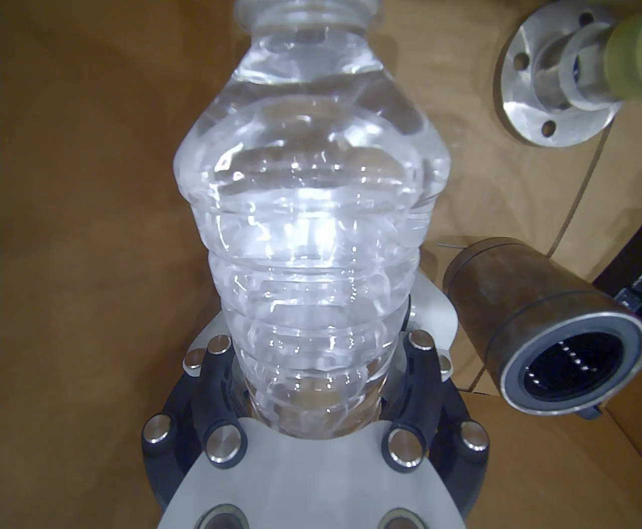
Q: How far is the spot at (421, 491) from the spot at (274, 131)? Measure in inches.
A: 4 inches
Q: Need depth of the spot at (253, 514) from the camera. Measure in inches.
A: 2 inches
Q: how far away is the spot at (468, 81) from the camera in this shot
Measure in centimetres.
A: 11 centimetres
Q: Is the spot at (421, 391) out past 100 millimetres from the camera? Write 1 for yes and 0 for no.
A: 0
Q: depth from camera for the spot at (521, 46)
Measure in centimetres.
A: 9 centimetres
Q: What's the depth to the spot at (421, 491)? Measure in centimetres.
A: 5 centimetres
